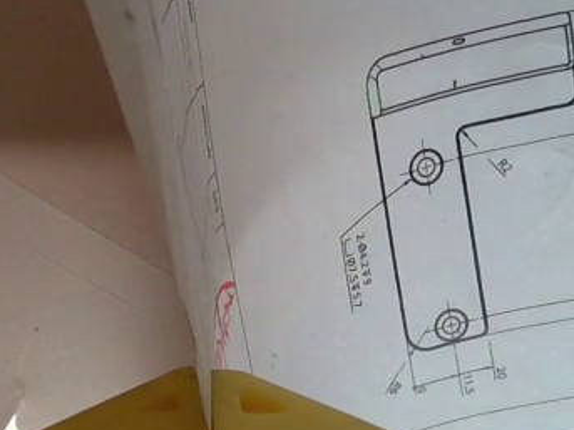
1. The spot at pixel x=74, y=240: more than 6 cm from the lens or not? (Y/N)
Y.
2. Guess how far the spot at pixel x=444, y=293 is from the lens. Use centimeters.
15.4 cm.
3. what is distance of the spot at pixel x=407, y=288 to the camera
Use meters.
0.152 m.
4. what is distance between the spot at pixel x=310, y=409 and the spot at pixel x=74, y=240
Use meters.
0.073 m.
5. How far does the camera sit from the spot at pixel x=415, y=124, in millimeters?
141 mm.
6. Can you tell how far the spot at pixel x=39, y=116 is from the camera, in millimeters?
125 mm.
